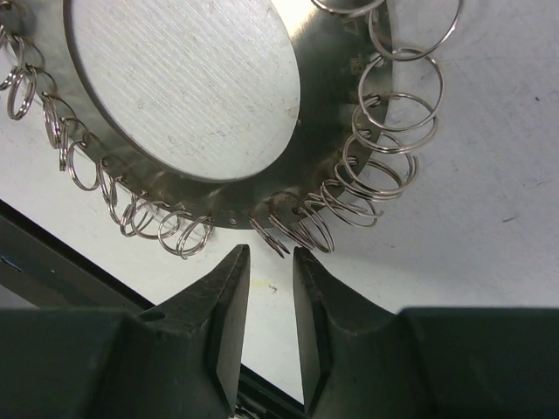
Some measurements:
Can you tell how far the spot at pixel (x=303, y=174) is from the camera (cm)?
It's about 13.1 cm away.
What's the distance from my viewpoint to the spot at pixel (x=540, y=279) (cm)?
That's 12.8 cm.
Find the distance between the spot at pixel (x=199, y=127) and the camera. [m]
About 0.131 m.
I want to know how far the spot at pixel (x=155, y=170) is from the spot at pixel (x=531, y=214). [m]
Best guess: 0.146 m.
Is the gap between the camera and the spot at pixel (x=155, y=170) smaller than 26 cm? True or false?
True.
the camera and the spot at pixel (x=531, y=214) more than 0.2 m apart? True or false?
False.
